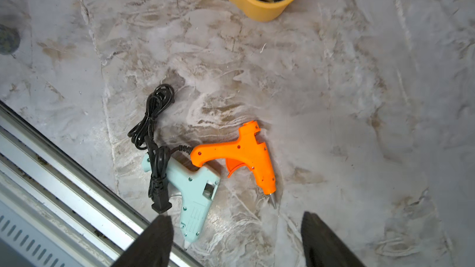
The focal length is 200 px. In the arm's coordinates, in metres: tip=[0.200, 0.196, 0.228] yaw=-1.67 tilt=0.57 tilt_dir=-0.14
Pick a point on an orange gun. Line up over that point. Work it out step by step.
Orange gun: pixel (243, 152)
Going straight down, the gripper lands at: (235, 163)
Gap right in the image ≈ 0.010 m
Gap up in the image ≈ 0.016 m
Image right, in the arm's axes = (cos(yaw), sin(yaw)) = (cos(-1.67), sin(-1.67)) = (-0.099, -0.995)
Image up, in the arm's axes = (-sin(yaw), cos(yaw)) = (0.995, -0.099)
Move = gap right · image right + gap up · image up = 0.010 · (-0.099, -0.995) + 0.016 · (0.995, -0.099) = (0.015, -0.012) m
New position = tip + move = (0.200, 0.196) + (0.015, -0.012) = (0.215, 0.184) m
Length of the move = √(0.015² + (-0.012)²) = 0.019 m
Already lined up (within 0.02 m)? 0.019 < 0.02, so yes
